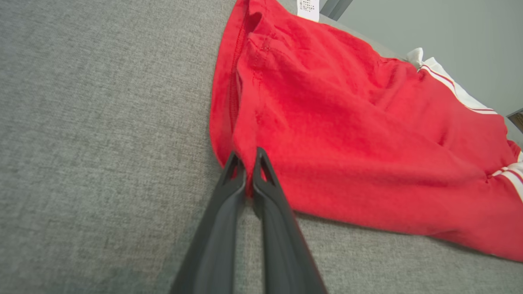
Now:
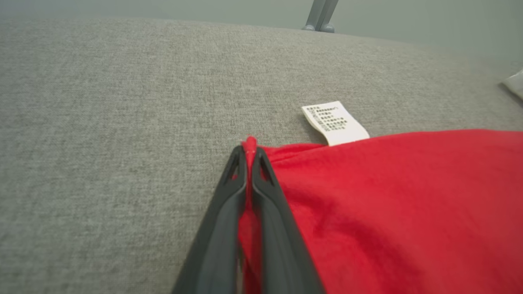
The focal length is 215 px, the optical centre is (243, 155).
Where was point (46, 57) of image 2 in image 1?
out of view
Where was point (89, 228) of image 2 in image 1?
[165, 45]
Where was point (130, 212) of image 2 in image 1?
[187, 48]
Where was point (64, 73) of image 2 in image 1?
out of view
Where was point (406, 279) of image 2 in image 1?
[322, 126]
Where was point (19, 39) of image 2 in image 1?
out of view
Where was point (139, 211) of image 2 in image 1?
[192, 49]
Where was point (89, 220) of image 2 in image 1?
[165, 43]
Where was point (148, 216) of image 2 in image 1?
[197, 53]
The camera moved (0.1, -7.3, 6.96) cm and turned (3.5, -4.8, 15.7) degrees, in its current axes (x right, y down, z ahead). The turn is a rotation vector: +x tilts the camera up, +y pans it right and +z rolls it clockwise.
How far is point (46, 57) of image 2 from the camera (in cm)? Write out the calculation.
Match in image 1: out of view, so can't triangulate
Depth ≈ 13.0 cm
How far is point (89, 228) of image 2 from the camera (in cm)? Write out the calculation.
Match in image 1: (165, 45)
Lens distortion: small
With the camera's turn undone = (165, 45) rotated by (-3.5, 4.8, -15.7) degrees = (163, 85)
Shift in y = 85 - 228 = -143 px
Pixels from centre = 85 - 155 = -70 px
Depth = (focal length * move down - pixels from centre * move ahead) / shift = (215 * (-7.3) - (-70) * 6.96) / (-143) = (-1569.5 - (-487.2)) / (-143) = -1082.3 / (-143) = 7.6 cm
